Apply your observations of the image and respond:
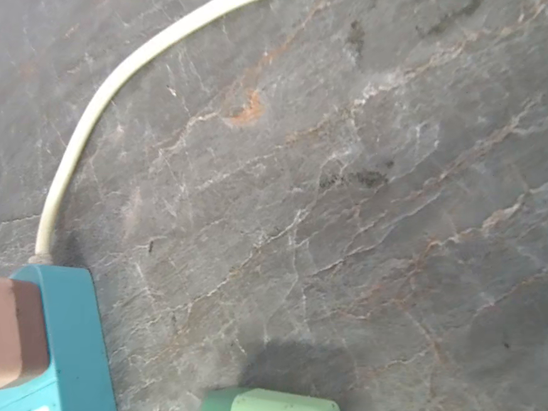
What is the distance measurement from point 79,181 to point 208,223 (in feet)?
0.311

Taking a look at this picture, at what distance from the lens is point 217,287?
7.18 inches

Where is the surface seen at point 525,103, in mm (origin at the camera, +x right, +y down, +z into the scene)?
(82, -30, 149)

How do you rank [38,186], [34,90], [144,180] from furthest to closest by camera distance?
[34,90] > [38,186] > [144,180]

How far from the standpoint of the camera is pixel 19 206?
258mm

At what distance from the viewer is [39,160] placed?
0.257 meters

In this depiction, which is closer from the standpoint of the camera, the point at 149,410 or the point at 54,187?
the point at 149,410

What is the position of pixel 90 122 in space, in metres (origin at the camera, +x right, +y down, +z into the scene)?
(-0.103, -0.043, 0.234)

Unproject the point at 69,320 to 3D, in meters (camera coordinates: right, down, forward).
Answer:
(-0.098, 0.052, 0.191)

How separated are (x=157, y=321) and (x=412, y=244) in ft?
0.384

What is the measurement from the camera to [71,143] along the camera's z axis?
233 mm

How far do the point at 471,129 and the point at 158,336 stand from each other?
15.1 cm

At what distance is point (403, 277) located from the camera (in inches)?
5.96

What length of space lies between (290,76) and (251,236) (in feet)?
0.221

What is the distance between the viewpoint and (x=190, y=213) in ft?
0.648

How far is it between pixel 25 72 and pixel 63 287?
163 millimetres

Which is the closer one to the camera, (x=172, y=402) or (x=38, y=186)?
(x=172, y=402)

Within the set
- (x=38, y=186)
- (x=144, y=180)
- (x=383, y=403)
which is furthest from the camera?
(x=38, y=186)

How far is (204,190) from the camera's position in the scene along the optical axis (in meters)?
0.197

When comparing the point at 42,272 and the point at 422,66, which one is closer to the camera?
the point at 422,66

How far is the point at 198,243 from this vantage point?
19.2 centimetres

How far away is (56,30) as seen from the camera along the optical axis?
0.908ft

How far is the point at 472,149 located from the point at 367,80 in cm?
4.8
